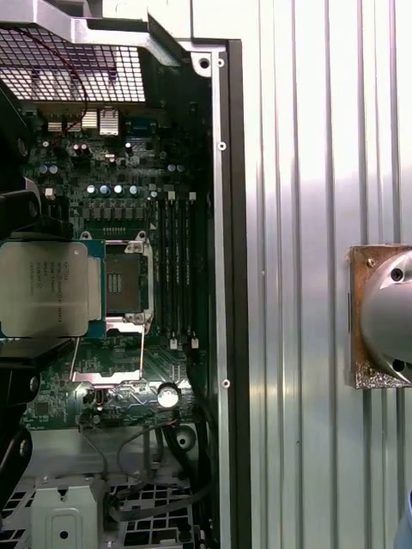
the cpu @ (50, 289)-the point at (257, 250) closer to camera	cpu @ (50, 289)
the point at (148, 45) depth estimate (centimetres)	21.3
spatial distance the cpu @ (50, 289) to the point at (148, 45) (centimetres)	16.9
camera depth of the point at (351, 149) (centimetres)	38.1
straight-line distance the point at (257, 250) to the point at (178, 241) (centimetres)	8.9
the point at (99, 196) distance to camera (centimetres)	33.5
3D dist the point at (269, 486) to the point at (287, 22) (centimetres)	51.6
